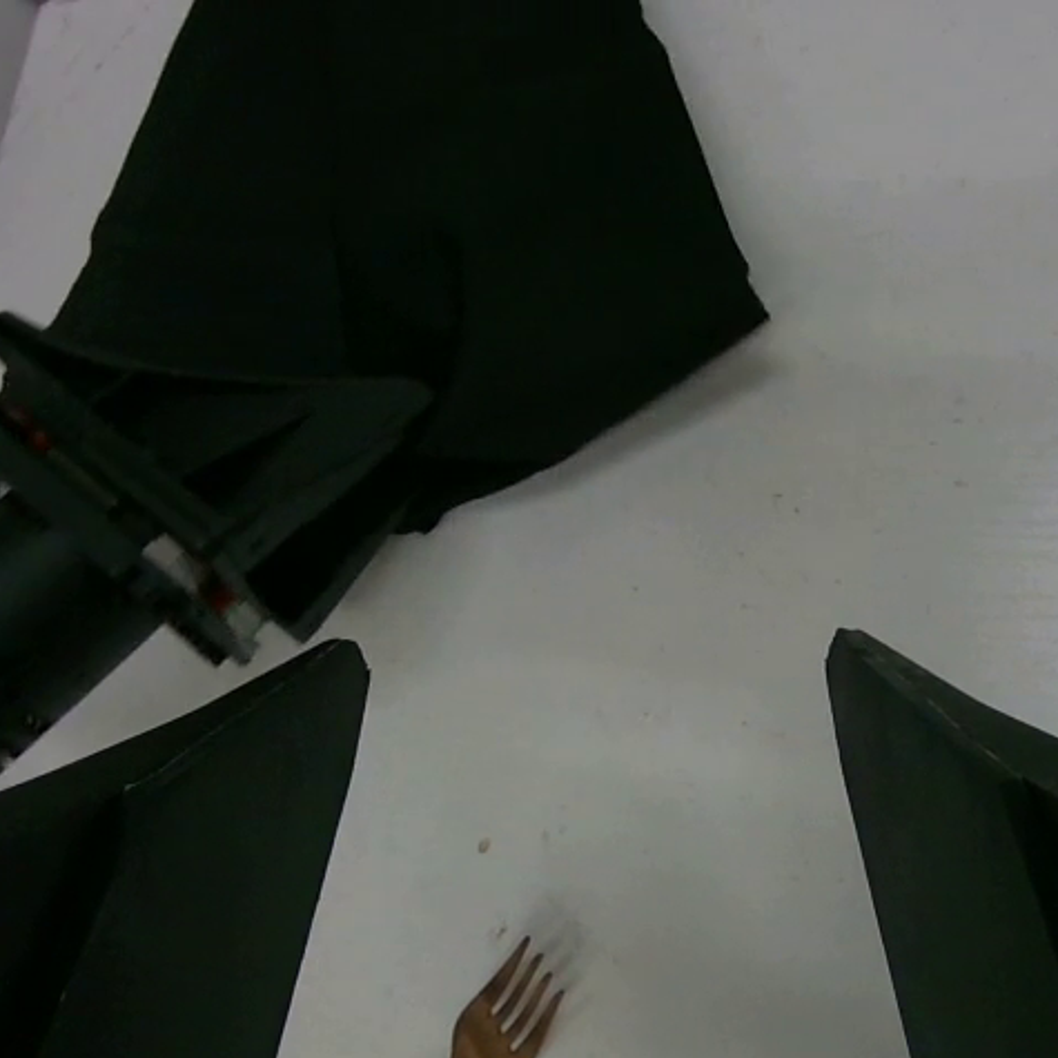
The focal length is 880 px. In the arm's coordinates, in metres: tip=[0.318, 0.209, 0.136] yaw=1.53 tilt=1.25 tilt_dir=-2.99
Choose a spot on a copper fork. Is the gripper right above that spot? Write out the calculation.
Copper fork: at (495, 1034)
Where the gripper would land: (813, 719)
Error right in the image ≈ -0.108 m
Error up in the image ≈ -0.086 m
Image right, in the arm's axes = (cos(yaw), sin(yaw)) = (cos(1.53), sin(1.53)) = (0.041, 0.999)
Image up, in the arm's axes = (-sin(yaw), cos(yaw)) = (-0.999, 0.041)
Move = error right × image right + error up × image up = -0.108 × (0.041, 0.999) + (-0.086) × (-0.999, 0.041) = (0.081, -0.111) m
Goal = tip + move = (0.318, 0.209) + (0.081, -0.111) = (0.399, 0.098) m
Length of the move = √(0.081² + (-0.111)²) = 0.137 m
Lined up (within 0.02 m)? 0.137 ≥ 0.02, so no
